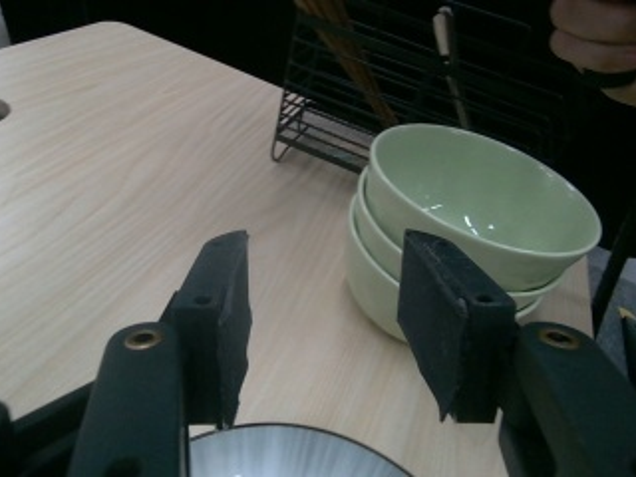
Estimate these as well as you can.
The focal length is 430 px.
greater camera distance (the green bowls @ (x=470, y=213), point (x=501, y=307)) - the green bowls @ (x=470, y=213)
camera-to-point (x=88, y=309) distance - 240 mm
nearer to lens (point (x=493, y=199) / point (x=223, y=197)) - point (x=493, y=199)
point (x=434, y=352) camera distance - 85 mm
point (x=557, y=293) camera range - 359 mm
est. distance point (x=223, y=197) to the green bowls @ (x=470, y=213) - 182 mm
